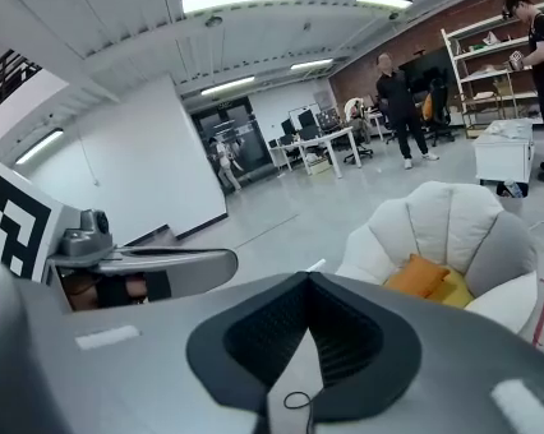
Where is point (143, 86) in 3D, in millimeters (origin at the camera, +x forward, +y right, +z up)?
(2728, -2381, 2121)

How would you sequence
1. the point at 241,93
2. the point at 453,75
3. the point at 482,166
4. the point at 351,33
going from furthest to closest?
the point at 241,93, the point at 351,33, the point at 453,75, the point at 482,166

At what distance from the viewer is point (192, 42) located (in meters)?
2.14

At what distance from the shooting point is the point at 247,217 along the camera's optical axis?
10.593ft

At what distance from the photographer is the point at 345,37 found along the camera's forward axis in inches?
121.46

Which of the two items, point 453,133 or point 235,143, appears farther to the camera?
point 235,143

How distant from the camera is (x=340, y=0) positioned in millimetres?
1730

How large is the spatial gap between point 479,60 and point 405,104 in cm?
205.6

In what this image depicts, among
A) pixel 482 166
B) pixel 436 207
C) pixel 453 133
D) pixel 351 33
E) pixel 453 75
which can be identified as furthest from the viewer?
pixel 351 33

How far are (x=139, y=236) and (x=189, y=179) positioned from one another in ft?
4.60

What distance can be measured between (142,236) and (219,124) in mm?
3354

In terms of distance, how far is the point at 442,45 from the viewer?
1.79 m

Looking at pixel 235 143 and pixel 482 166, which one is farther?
pixel 235 143

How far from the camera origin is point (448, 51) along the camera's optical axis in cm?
162.1

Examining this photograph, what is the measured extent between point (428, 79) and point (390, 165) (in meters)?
2.16

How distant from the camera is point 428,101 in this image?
2.08 m

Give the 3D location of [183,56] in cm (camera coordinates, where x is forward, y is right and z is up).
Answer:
(244.7, -158.8, 246.4)

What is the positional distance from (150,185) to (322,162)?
3.29 meters

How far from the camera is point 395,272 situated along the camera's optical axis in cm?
82.5

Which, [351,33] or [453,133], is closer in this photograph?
[453,133]

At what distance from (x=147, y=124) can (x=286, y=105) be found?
11.868 ft

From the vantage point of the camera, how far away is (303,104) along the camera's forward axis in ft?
16.33

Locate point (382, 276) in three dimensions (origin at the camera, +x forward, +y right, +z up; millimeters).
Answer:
(811, 499, -298)
